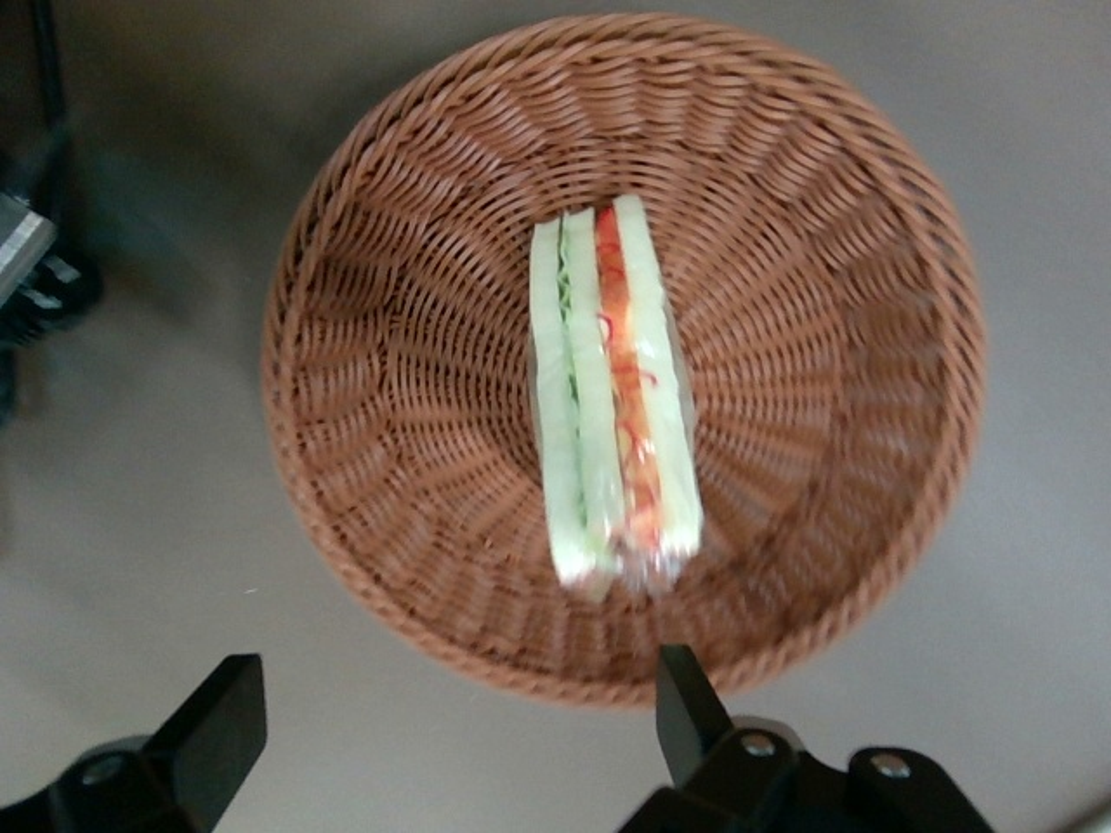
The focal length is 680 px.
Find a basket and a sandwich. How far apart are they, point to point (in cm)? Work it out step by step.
Basket: pixel (382, 313), depth ≈ 30.9 cm
Sandwich: pixel (610, 391), depth ≈ 23.0 cm
Difference across the image ≈ 10.6 cm
Depth difference = 30.9 - 23.0 = 7.9 cm
Straight-line distance = √(difference across the image² + depth difference²) = √(10.6² + 7.9²) = 13.2 cm
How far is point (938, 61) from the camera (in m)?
0.28
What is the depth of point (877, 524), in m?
0.29
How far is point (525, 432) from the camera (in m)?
0.32
